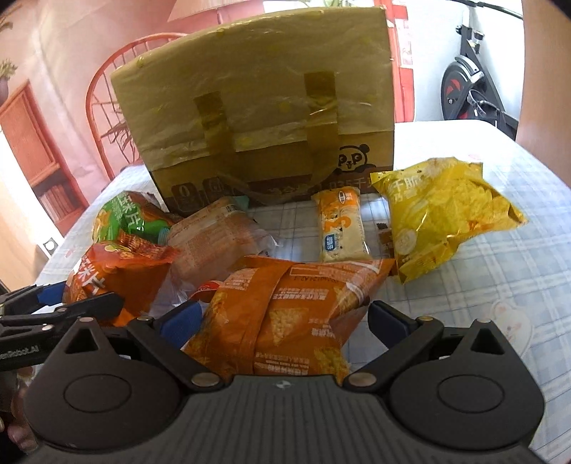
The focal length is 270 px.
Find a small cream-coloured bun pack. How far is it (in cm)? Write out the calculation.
Pixel: (343, 228)
Opposite edges: (318, 227), (362, 222)
Apparent size = √((362 − 318)² + (227 − 222)²) = 44 px
True size ≈ 4.0 cm
Depth = focal length × true size / apparent size = 270 × 4.0 / 44 = 24.5 cm
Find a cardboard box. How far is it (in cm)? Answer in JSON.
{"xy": [261, 107], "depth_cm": 23.7}
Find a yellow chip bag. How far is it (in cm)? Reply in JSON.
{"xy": [446, 221], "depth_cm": 17.6}
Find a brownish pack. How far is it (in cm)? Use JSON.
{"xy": [214, 236], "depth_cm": 23.8}
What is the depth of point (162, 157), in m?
0.281
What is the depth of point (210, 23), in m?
0.440
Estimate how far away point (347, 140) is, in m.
0.256
